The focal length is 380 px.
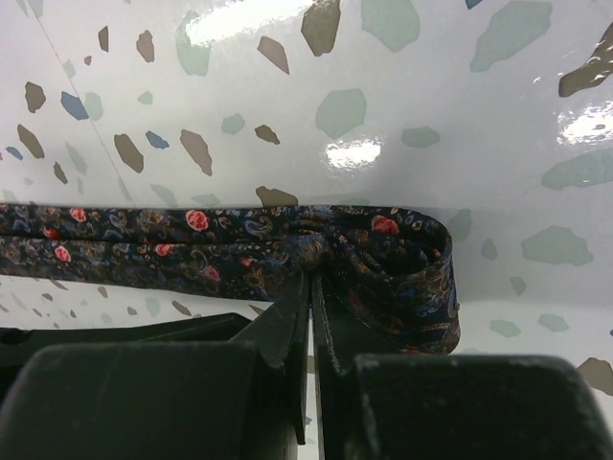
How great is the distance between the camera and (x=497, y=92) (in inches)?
4.06

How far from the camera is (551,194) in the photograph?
0.366 ft

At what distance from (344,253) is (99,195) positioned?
0.143 meters

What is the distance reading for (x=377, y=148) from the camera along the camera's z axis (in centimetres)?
12.5

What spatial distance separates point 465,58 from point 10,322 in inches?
17.62

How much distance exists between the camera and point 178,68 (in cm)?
13.9

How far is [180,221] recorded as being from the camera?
0.175 metres

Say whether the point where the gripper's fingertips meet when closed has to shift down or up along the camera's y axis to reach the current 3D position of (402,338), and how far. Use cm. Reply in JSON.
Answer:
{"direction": "down", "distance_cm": 1.9}

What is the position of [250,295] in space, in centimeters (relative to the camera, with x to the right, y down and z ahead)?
(-3.0, 2.8, 17.9)

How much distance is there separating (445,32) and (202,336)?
12.6cm

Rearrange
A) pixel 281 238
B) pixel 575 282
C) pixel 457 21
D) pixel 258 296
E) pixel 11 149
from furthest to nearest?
pixel 11 149 → pixel 258 296 → pixel 281 238 → pixel 575 282 → pixel 457 21

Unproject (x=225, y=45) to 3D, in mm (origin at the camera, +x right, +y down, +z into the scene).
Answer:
(-30, -65, 127)

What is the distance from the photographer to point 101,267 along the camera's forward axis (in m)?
0.217

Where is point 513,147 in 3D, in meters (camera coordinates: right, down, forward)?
(0.058, -0.026, 0.109)

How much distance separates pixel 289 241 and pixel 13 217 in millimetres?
199

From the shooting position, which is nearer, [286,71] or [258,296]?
[286,71]

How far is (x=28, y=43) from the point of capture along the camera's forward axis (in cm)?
16.2

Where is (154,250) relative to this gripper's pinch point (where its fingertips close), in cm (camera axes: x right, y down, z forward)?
(-7.8, -1.1, 3.8)

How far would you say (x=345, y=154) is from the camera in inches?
5.16

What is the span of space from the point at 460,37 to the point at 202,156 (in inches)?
4.13

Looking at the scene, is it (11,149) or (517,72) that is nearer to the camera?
(517,72)

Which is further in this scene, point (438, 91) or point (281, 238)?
point (281, 238)

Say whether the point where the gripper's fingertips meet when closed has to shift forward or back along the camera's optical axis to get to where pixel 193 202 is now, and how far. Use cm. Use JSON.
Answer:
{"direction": "forward", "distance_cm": 2.4}

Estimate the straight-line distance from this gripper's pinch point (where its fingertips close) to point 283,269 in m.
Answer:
0.014

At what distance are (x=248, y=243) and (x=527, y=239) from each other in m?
0.106

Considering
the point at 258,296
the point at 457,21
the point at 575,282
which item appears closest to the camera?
the point at 457,21

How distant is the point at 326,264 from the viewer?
0.142m
